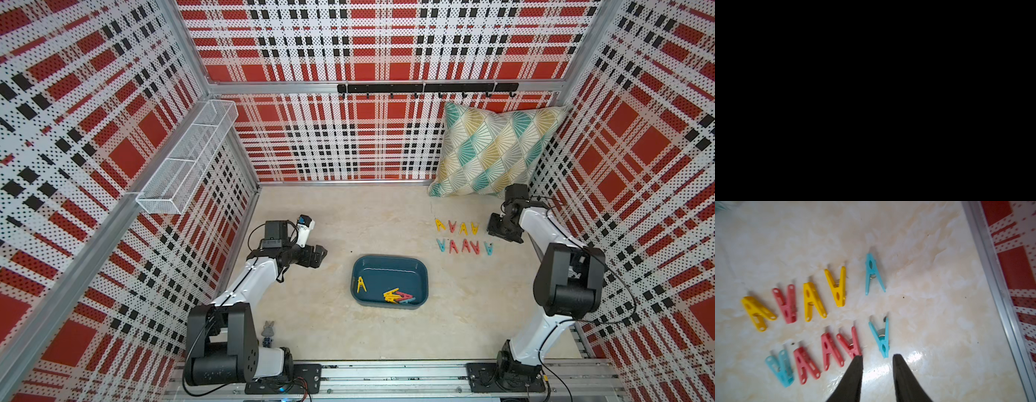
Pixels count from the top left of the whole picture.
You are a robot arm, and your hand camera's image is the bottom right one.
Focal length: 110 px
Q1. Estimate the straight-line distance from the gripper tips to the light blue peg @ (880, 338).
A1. 8 cm

